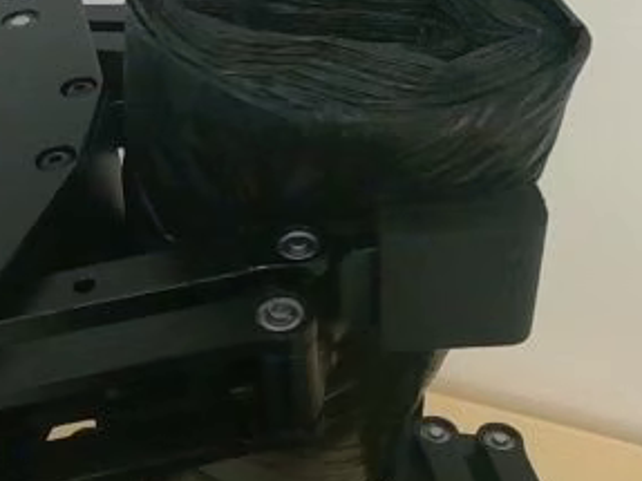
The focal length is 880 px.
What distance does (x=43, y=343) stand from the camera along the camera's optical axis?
0.314 ft

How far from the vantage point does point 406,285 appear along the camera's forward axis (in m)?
0.105

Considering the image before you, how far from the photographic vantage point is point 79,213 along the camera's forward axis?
11.5cm

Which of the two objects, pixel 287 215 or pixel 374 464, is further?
pixel 374 464

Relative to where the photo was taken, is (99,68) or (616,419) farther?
(616,419)

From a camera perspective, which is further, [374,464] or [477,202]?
[374,464]

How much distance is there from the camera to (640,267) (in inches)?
12.04

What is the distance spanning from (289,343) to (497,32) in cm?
4.9

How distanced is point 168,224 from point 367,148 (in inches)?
1.27

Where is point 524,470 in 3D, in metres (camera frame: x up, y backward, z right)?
(-0.037, -0.147, 0.032)

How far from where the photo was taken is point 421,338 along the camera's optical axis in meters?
0.110

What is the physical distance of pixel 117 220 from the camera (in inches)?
4.90

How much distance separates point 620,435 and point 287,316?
0.287 m

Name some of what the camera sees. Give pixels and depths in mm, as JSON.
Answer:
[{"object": "bag", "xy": [352, 83], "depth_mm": 101}]

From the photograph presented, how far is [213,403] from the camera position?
10.4 cm

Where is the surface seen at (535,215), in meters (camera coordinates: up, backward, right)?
(0.003, -0.104, 0.024)

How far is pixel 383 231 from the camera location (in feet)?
0.332

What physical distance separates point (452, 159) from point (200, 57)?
0.032 metres
